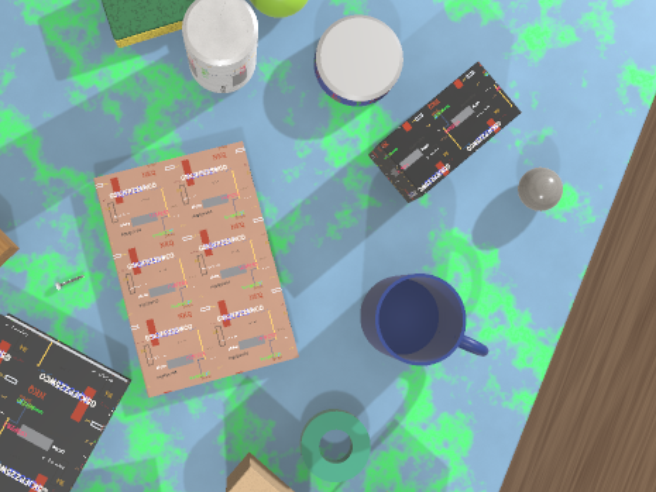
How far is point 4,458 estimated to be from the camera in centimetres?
86.8

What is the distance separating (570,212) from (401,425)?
0.889 ft

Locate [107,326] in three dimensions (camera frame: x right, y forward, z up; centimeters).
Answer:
(-21.2, 91.4, -7.7)

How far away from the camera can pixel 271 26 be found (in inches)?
37.14

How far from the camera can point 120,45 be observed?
0.919 metres

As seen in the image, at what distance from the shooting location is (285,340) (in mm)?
915

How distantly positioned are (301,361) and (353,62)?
29.4 cm

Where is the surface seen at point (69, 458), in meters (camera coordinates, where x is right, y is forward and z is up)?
(-0.236, 0.873, -0.195)

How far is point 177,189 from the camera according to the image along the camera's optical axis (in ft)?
2.994

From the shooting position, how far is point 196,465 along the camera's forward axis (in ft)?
3.006

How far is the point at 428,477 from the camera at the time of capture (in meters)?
0.936

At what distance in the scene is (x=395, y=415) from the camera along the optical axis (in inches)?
36.87

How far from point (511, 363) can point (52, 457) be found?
0.446m

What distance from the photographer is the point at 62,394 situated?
87.5cm

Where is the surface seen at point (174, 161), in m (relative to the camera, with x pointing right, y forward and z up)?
(-0.148, 0.914, 0.082)
